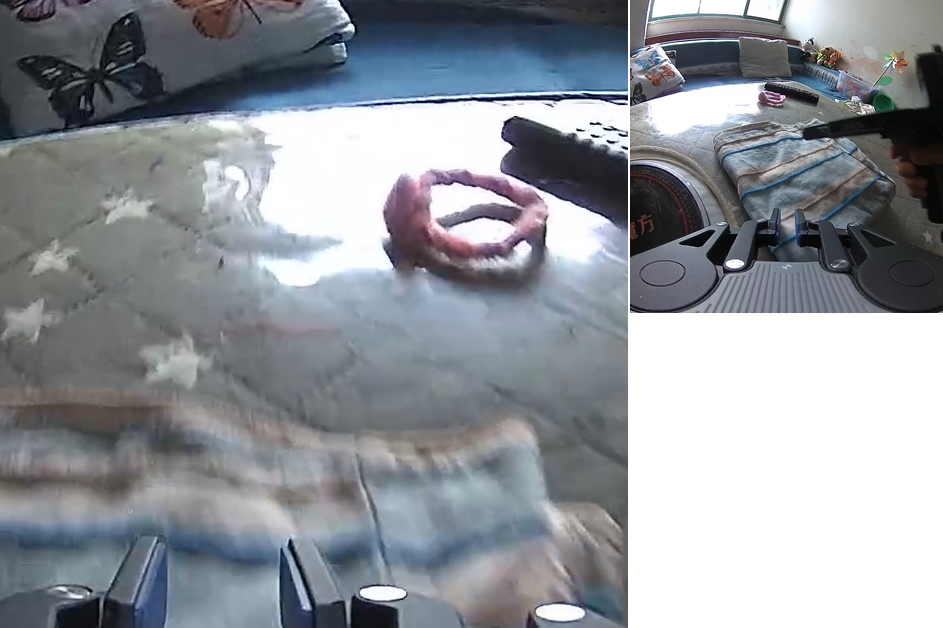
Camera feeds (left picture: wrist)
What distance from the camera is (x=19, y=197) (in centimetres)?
41.6

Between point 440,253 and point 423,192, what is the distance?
29 millimetres

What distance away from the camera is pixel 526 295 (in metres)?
0.317

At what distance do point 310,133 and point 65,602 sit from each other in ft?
1.249

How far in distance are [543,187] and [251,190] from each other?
14.4 cm

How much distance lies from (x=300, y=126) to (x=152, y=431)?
270 mm

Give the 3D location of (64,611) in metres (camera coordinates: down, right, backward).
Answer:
(0.035, -0.029, -0.088)

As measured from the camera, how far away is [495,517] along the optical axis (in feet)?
0.627

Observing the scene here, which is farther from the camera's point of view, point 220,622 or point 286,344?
point 286,344

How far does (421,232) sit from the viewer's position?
34.3 centimetres

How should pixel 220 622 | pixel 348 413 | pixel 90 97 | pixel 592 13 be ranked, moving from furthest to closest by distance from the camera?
pixel 592 13, pixel 90 97, pixel 348 413, pixel 220 622

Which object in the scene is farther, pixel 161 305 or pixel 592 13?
pixel 592 13

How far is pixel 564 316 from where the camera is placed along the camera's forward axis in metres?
0.306

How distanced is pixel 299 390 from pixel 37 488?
0.333 ft

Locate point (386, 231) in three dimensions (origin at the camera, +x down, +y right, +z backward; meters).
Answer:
(-0.037, 0.033, -0.361)

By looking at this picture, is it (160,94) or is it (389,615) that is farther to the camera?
(160,94)

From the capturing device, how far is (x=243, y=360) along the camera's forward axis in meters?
0.298

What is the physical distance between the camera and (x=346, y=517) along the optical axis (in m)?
0.202

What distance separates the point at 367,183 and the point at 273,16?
1.062 metres

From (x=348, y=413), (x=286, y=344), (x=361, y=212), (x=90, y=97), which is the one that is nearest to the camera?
(x=348, y=413)

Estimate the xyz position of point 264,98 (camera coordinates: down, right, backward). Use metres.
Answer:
(-0.359, -0.078, -1.327)

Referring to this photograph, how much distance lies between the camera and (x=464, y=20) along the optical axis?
1.616 m

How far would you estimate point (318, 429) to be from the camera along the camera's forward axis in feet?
0.878
